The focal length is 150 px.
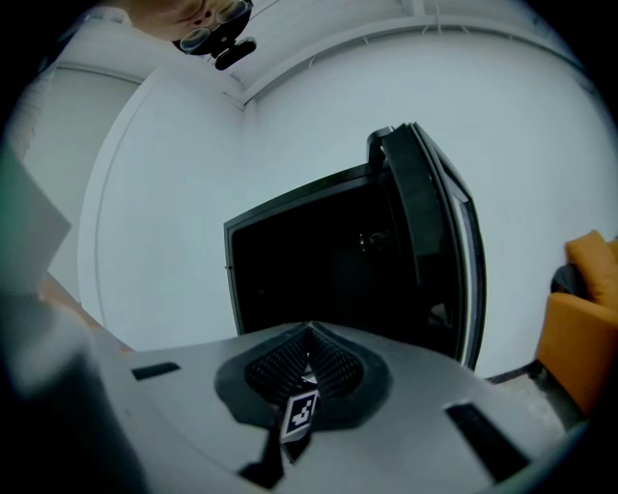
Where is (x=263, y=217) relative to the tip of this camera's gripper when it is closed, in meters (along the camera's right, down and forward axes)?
(-0.083, -0.109, 0.162)

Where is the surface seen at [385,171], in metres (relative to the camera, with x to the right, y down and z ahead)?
(0.100, -0.101, 0.169)

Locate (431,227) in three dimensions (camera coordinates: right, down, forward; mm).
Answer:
(105, -17, 105)

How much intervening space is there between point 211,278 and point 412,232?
99.1cm

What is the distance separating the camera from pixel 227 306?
834 millimetres

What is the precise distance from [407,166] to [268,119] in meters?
1.50

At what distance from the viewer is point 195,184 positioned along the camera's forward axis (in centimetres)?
76.4

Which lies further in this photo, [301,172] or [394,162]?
[301,172]

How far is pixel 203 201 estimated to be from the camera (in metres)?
0.81

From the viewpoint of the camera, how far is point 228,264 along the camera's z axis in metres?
0.32

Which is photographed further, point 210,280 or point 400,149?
point 210,280

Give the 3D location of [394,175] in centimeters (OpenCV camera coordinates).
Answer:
(8.7, -7.5, 13.0)

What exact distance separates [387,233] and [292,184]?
84.0cm

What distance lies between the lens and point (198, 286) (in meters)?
0.71

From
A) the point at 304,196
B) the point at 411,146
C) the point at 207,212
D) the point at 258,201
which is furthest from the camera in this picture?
the point at 258,201

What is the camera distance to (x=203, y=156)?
2.661ft

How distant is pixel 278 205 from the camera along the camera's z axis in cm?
25.1

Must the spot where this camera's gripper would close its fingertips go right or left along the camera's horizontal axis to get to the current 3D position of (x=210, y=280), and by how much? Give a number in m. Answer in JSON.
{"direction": "left", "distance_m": 0.599}

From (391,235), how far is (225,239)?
34.8 cm

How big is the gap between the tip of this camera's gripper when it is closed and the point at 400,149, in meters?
0.18

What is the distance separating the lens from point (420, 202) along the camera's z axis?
11.1cm

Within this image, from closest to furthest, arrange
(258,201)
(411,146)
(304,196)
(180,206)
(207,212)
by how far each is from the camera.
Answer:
(411,146) < (304,196) < (180,206) < (207,212) < (258,201)

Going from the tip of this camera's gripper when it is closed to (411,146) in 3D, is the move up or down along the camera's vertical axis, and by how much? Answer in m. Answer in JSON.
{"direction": "up", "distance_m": 0.150}

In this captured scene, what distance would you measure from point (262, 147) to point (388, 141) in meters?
1.26

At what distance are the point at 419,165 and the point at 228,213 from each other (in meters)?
1.11

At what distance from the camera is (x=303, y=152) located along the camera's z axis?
2.858 ft

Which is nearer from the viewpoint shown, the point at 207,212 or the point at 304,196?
the point at 304,196
